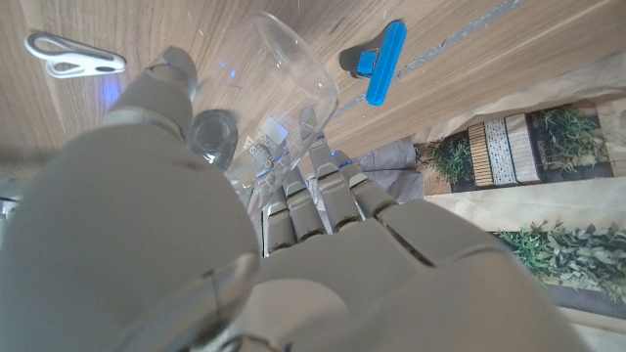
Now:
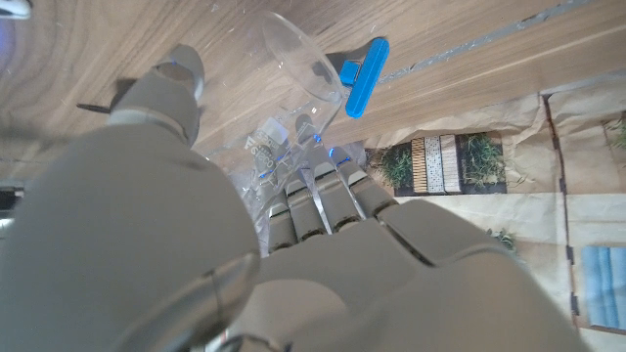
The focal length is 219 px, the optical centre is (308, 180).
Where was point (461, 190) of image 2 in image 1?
[540, 178]
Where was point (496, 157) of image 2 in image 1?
[590, 132]
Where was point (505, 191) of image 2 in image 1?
[610, 173]
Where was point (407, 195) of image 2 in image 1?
[468, 189]
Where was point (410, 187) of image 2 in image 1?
[470, 180]
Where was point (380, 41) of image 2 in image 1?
[395, 25]
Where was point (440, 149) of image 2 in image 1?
[506, 132]
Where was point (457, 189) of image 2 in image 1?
[534, 177]
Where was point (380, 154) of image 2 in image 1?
[430, 147]
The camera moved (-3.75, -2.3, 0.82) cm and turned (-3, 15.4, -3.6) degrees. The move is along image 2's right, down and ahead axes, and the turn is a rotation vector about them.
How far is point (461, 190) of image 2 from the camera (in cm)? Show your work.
Same point in image 1: (540, 178)
Lens distortion: small
Without the rotation = (540, 178) rotated by (3, -15.4, 3.6) degrees = (441, 178)
Shift in x = 441 − 461 = -20 px
Pixels from centre = 441 − 308 = 133 px
Depth = (focal length × move right − pixels from centre × move ahead) / shift = (219 × (-3.75) − 133 × 0.82) / (-20) = (-821.25 − 109.06) / (-20) = -930.31 / (-20) = 46.5 cm
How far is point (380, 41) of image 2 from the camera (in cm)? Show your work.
Same point in image 1: (395, 25)
Lens distortion: small, but non-square pixels can throw off triangulation
Estimated depth ≈ 22.4 cm
